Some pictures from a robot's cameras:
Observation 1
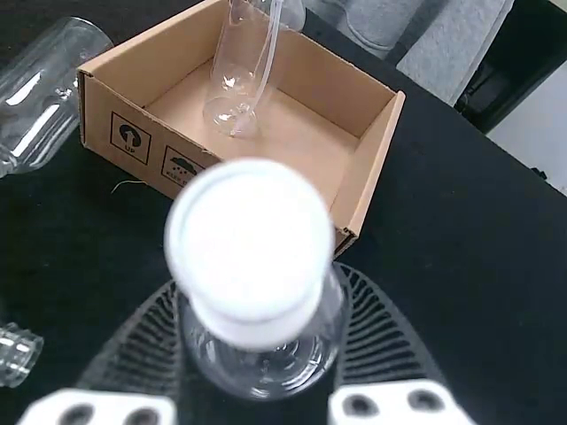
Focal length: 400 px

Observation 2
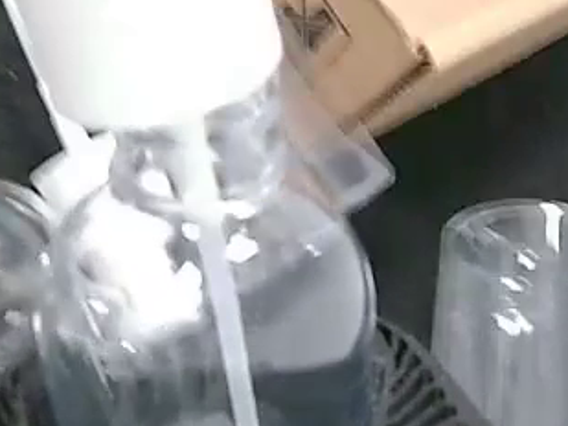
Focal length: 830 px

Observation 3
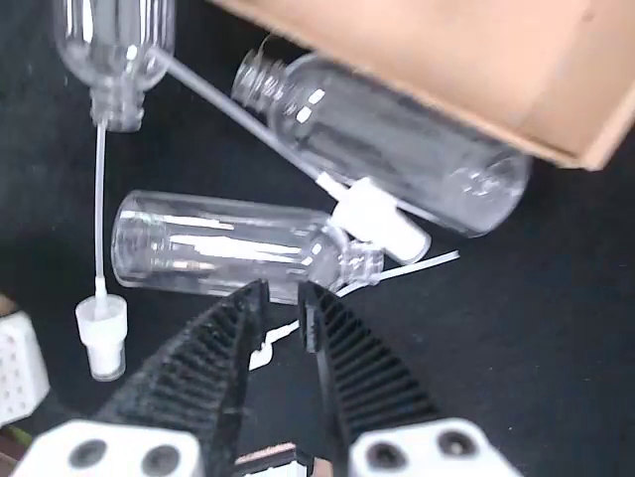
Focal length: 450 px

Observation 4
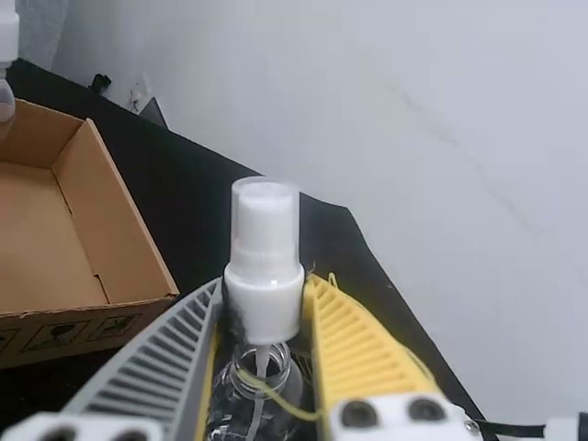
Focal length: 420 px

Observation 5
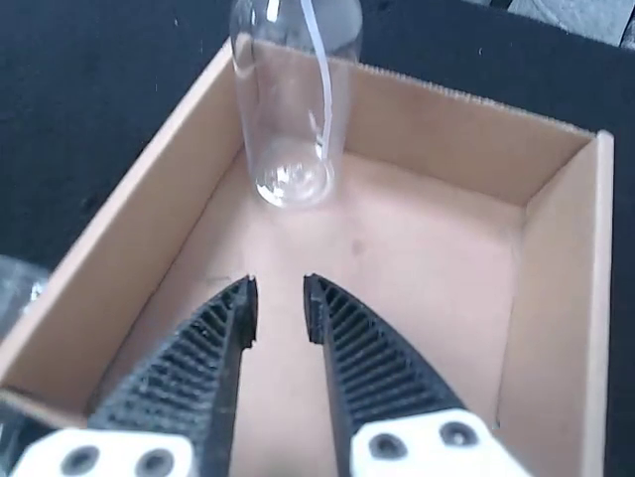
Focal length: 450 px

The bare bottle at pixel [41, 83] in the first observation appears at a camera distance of twenty-one centimetres.
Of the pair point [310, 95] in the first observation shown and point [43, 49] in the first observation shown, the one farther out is point [310, 95] in the first observation shown.
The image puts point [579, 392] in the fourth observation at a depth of sixty centimetres.
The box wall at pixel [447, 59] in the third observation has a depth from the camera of eighteen centimetres.
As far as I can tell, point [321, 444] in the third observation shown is twenty-seven centimetres from the camera.
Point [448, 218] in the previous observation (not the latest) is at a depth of seventy-one centimetres.
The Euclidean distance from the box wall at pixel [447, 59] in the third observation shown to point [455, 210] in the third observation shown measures six centimetres.
